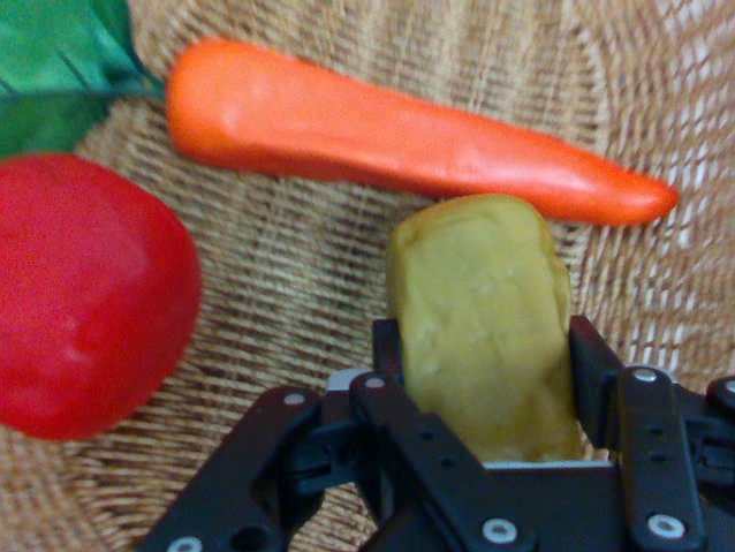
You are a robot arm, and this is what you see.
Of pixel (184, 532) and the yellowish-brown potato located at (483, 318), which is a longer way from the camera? the yellowish-brown potato located at (483, 318)
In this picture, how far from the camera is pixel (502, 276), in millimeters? 188mm
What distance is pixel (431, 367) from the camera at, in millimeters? 179mm
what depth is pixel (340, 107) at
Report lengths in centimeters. 23.2cm
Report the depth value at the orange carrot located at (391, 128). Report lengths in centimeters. 23.5cm
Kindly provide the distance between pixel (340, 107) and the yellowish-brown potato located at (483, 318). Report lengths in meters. 0.092m
